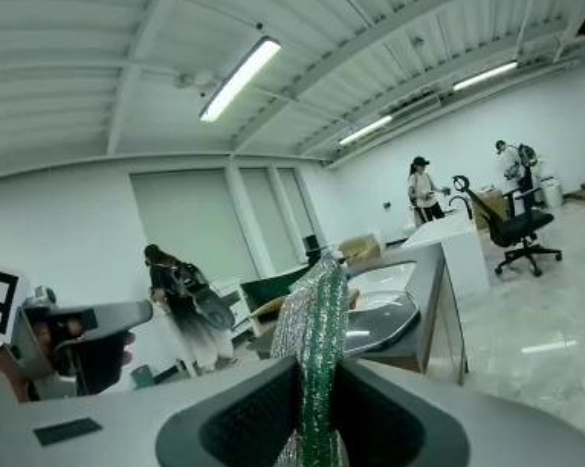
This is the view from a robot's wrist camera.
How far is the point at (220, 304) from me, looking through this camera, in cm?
230.0 cm

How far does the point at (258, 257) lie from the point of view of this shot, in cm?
380.1 cm

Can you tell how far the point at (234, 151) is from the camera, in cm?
368.7 cm

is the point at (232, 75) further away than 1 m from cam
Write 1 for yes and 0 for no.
1

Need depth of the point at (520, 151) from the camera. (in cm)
295.8 cm

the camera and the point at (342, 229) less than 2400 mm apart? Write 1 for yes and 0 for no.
0

